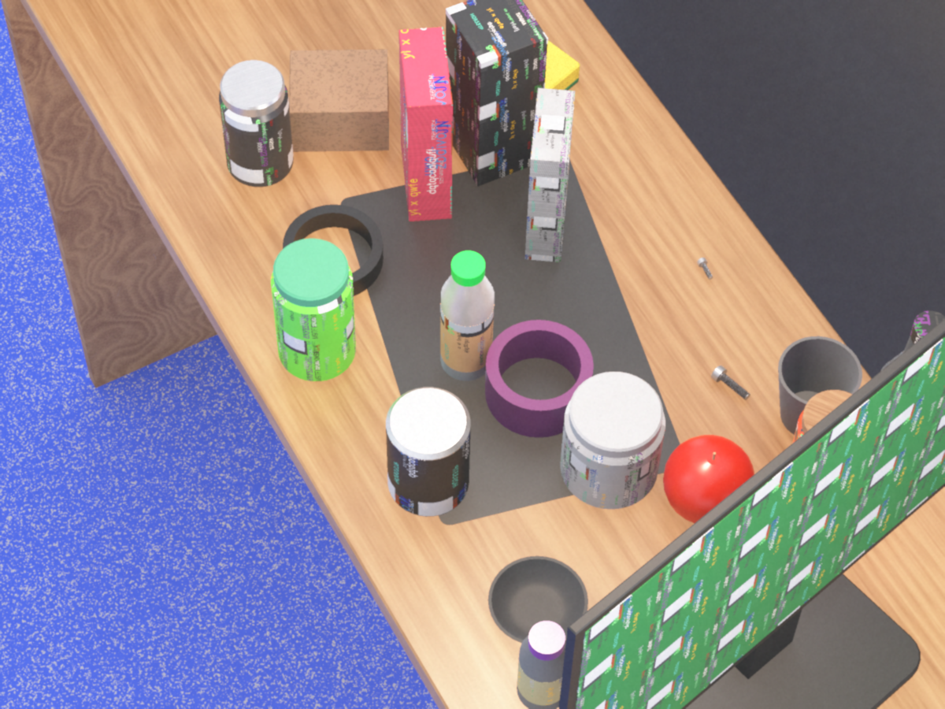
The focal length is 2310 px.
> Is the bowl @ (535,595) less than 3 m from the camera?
Yes
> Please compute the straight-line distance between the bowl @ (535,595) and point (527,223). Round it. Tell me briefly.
As the crow flies, the bowl @ (535,595) to point (527,223) is 0.4 m.
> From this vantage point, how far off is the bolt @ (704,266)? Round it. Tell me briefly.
The range from the camera to the bolt @ (704,266) is 2.2 m.
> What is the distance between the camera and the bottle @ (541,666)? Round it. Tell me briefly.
The estimated depth of the bottle @ (541,666) from the camera is 1.9 m.
